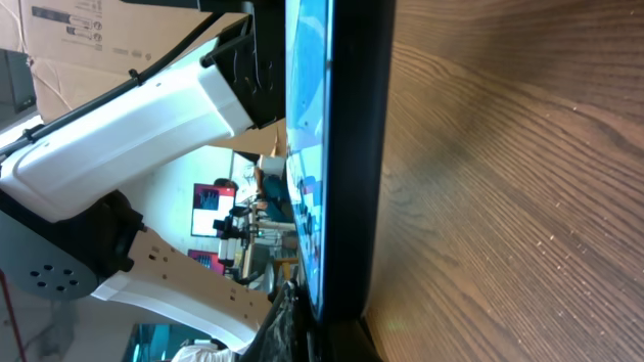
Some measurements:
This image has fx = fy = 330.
Q: How much extra distance from the camera does point (443, 332) have compared with point (172, 87)?
A: 10.9 cm B: 3.1 cm C: 5.8 cm D: 1.7 cm
A: A
Q: How distant is point (400, 295) from point (418, 184)?
A: 13.7 cm B: 4.7 cm C: 9.6 cm D: 6.7 cm
A: A
Q: Point (418, 184) or point (579, 171): which one is farther away from the camera?
A: point (418, 184) B: point (579, 171)
A: A
